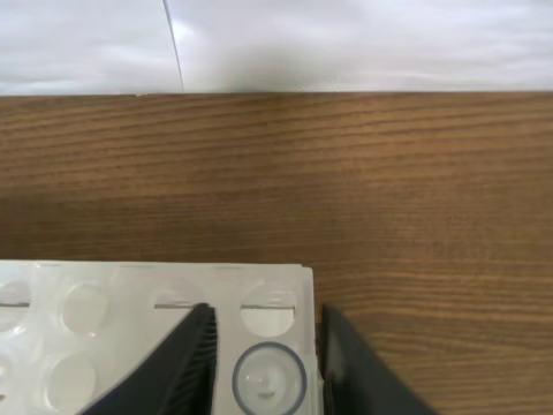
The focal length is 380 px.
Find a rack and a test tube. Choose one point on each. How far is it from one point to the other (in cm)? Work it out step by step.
Rack: pixel (72, 334), depth ~ 12.0 cm
Test tube: pixel (270, 377), depth ~ 11.5 cm
Offset in the image plane ~ 6.4 cm
Depth offset = 12.0 - 11.5 = 0.5 cm
Total distance = sqrt(offset in the image plane**2 + depth offset**2) = sqrt(6.4**2 + 0.5**2) = 6.4 cm
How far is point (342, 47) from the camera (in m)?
0.245
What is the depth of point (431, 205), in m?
0.245
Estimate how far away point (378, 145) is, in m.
0.261
